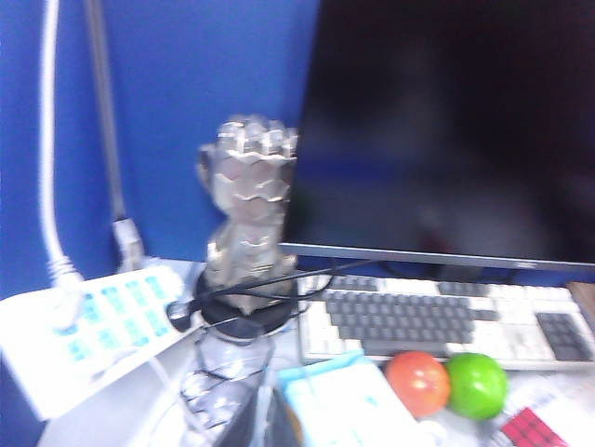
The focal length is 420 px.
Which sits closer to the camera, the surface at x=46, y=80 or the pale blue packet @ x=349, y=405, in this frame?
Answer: the surface at x=46, y=80
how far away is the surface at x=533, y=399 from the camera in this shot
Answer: 570 millimetres
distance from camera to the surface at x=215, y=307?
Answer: 583 millimetres
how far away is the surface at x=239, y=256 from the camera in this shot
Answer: 545 millimetres
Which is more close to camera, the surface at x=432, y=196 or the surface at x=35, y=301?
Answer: the surface at x=35, y=301
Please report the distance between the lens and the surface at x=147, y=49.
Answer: 499 millimetres
